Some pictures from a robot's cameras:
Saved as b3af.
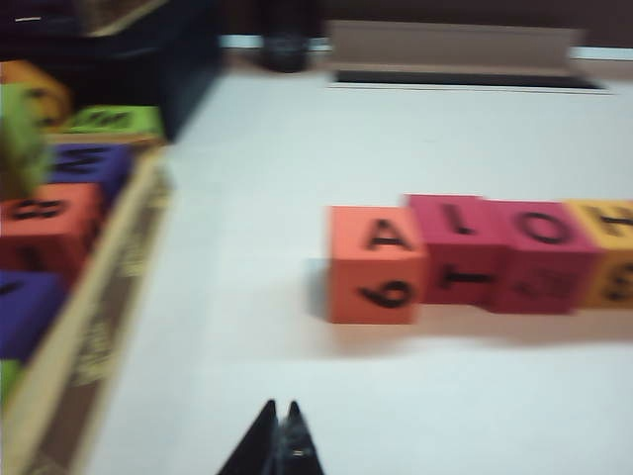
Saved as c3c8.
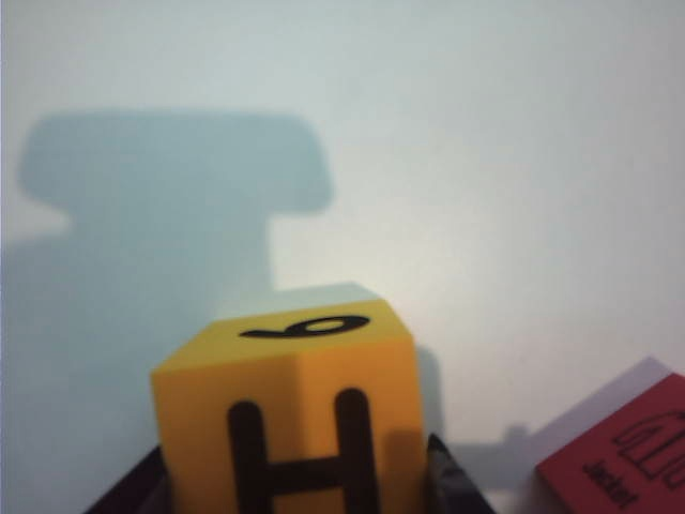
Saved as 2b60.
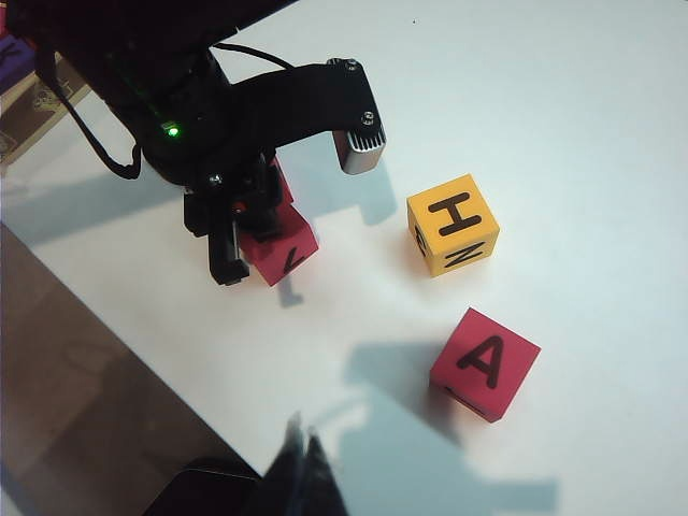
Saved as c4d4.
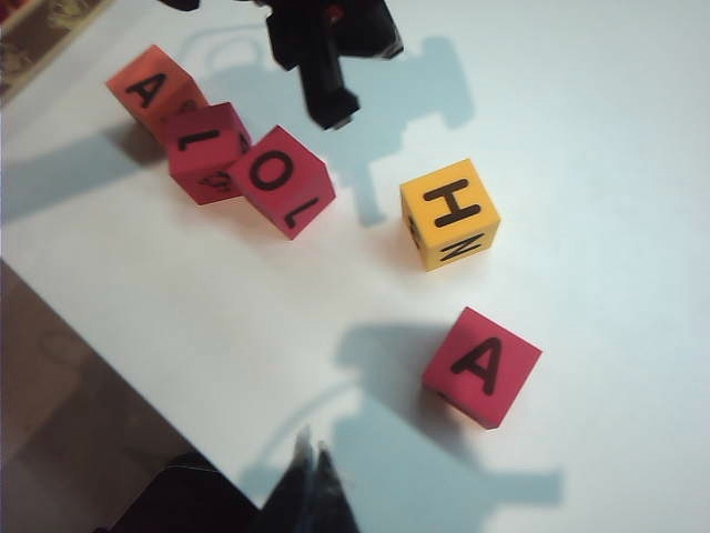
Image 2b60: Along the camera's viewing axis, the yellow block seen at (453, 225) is 346mm out.
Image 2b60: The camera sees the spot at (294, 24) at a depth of 508mm.
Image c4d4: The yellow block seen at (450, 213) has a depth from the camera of 325mm.
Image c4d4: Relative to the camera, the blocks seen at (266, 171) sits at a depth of 350mm.
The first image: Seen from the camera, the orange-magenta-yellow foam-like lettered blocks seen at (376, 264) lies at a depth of 240mm.
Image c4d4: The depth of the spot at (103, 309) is 385mm.
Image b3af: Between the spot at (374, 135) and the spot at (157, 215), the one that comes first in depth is the spot at (157, 215).
